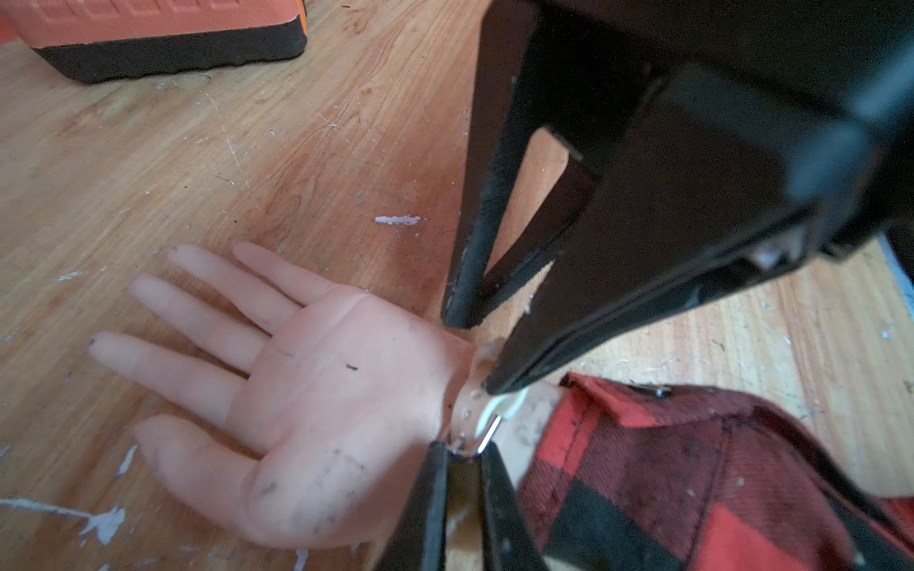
- TCP advance needed to reach the palm at [376, 387] (centimetres): 2.3
- jaws-to-plaid sleeve at [731, 490] translation (centimetres): right: 7.3, down: 0.0 and back: 0.9
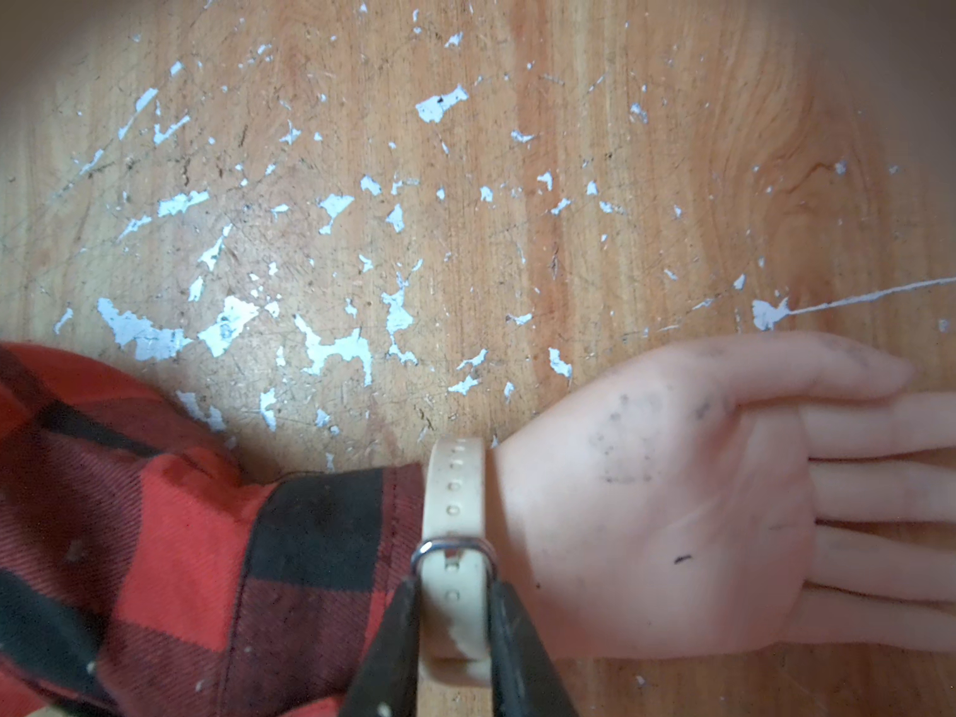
- jaws-to-red sleeve at [81, 571] translation (centimetres): left: 8.5, up: 0.7 and forward: 0.3
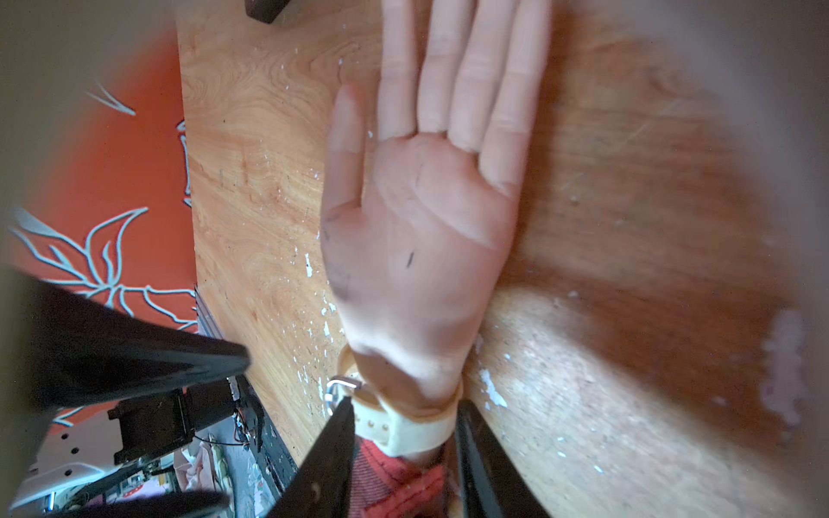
- jaws-to-red sleeve at [395, 490] translation (centimetres): left: 0.5, down: 4.7 and forward: 0.4
